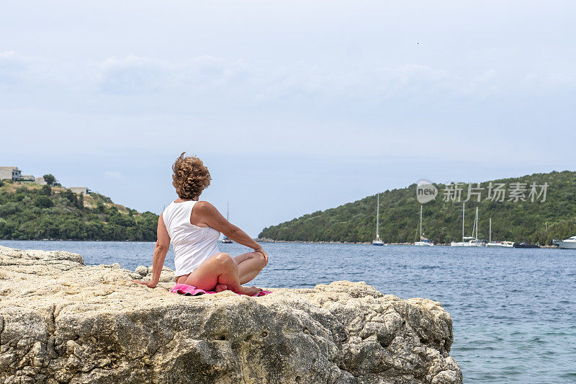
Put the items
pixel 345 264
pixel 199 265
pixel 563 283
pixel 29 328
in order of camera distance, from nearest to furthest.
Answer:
pixel 29 328 < pixel 199 265 < pixel 563 283 < pixel 345 264

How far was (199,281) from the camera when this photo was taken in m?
5.08

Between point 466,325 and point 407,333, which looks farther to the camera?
point 466,325

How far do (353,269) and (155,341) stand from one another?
35610 mm

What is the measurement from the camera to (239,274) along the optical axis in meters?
5.43

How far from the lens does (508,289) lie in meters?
26.6

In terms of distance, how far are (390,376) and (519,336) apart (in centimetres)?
985

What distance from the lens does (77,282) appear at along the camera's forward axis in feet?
19.2

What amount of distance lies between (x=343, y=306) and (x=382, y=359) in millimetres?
637

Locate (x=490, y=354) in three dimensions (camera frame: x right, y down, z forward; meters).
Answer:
(4.32, 3.47, 11.51)

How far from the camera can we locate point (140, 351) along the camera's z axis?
4.31 meters

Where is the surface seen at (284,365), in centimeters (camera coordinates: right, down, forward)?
(-3, 149, 464)

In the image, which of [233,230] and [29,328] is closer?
[29,328]

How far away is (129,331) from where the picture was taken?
4266 mm

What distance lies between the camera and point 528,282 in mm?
32344

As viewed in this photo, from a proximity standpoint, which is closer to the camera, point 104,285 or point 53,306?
point 53,306

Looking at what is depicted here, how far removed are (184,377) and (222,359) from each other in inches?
13.1

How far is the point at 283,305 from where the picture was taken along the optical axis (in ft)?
15.7

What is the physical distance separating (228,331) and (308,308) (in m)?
0.97

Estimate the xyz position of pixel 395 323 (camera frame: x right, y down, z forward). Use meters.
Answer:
(1.11, 1.36, 5.59)

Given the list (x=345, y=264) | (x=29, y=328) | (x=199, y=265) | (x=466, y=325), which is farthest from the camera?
(x=345, y=264)

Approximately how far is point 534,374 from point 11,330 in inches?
367

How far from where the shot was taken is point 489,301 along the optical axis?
68.9 feet
